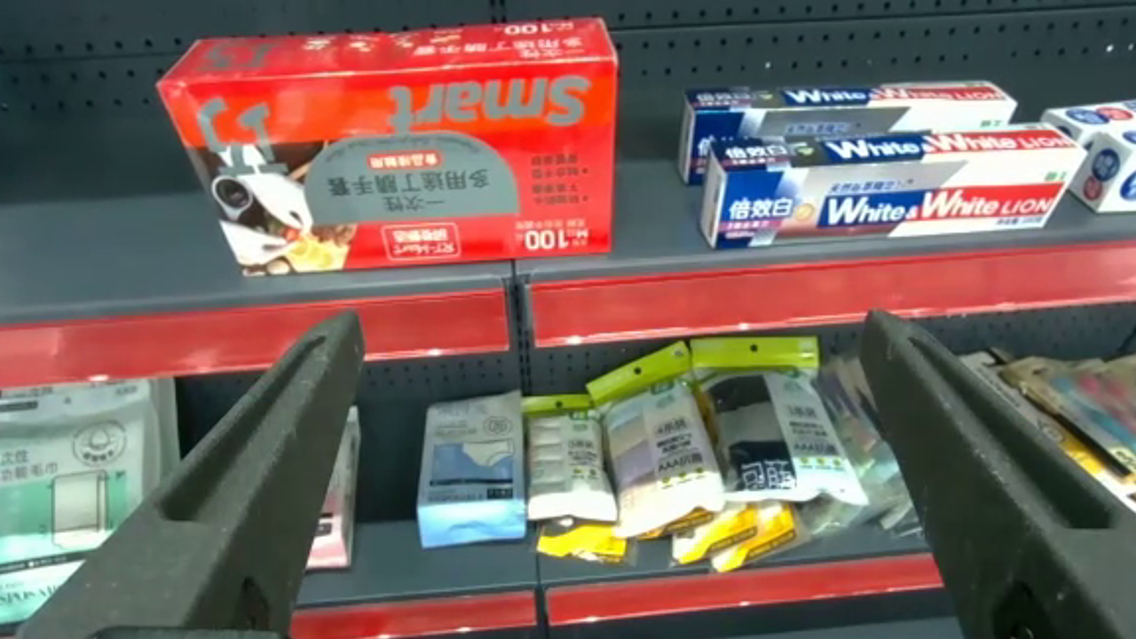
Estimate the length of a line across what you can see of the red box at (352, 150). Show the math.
Physical size ≈ 23.2 cm
Endpoints: (192, 159), (611, 136)
Size in pixels = √((611 − 192)² + (159 − 136)²) = 420 px
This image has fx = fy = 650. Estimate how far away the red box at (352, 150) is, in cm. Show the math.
Distance = focal length × physical size / size in pixels = 650 × 23.2 / 420 = 35.9 cm
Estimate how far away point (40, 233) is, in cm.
44.6
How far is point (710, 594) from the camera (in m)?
0.73
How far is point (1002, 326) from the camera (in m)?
0.89
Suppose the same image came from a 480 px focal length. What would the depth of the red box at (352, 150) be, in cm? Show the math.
Distance = focal length × physical size / size in pixels = 480 × 23.2 / 420 = 26.5 cm
